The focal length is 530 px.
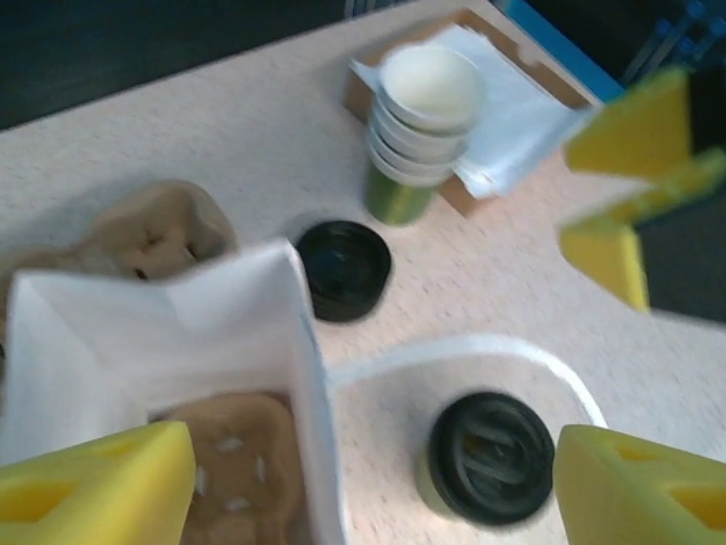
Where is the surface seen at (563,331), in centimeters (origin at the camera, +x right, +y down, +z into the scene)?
(20.3, 5.9, 53.3)

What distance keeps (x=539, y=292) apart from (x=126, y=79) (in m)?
0.511

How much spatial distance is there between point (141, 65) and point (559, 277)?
51.8 cm

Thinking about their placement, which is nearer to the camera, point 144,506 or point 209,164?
point 144,506

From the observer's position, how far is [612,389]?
20.05 inches

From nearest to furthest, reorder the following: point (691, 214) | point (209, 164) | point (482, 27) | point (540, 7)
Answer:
point (691, 214) → point (209, 164) → point (482, 27) → point (540, 7)

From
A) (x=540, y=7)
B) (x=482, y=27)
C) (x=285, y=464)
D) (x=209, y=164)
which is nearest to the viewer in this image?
(x=285, y=464)

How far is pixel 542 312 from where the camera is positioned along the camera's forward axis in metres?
0.539

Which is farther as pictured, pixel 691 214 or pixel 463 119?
pixel 463 119

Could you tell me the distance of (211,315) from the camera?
255mm

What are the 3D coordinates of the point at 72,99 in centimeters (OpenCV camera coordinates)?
(-31.7, -18.9, 56.7)

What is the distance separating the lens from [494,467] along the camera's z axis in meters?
0.341

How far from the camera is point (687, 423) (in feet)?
1.653

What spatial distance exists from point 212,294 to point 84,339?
9.3 centimetres

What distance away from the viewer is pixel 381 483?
1.440 ft

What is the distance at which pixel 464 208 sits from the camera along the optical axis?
578 mm

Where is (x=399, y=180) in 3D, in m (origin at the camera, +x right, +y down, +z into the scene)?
(0.033, -0.082, 0.468)

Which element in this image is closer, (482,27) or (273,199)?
(273,199)

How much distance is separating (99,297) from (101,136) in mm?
396

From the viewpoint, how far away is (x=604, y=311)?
1.807 ft

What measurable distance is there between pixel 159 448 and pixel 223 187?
500 mm

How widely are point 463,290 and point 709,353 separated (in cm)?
26.6

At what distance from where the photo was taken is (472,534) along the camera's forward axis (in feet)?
1.413
